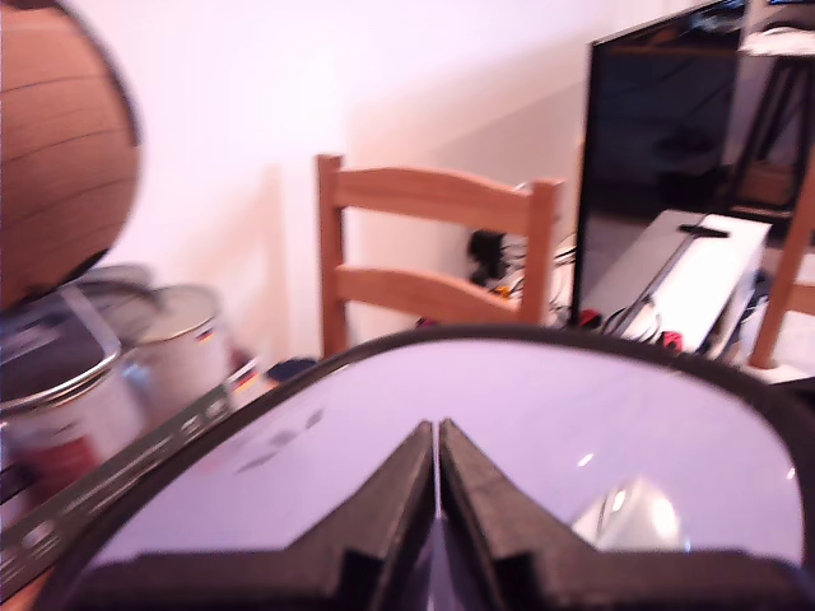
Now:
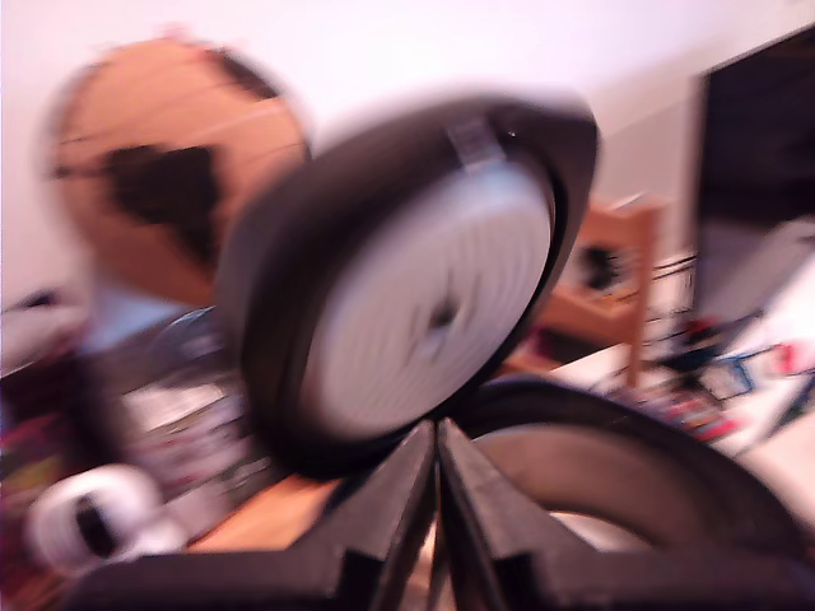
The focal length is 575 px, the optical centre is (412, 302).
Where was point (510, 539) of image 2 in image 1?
on the gripper
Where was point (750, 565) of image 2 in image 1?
on the gripper
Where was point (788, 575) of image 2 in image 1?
on the gripper
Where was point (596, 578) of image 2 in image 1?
on the gripper
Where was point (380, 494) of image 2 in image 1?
on the gripper
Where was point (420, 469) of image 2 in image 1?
on the gripper
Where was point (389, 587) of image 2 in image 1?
on the gripper
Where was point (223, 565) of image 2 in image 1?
on the gripper
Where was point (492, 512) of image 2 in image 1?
on the gripper
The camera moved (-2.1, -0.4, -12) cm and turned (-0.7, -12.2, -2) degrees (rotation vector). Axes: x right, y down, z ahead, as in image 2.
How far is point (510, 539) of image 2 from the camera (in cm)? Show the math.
Same point in image 1: it moves with the camera, so can't triangulate
Depth by eye: about 8.1 cm
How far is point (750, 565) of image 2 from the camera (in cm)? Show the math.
Same point in image 1: it moves with the camera, so can't triangulate
Depth by eye: about 5.3 cm
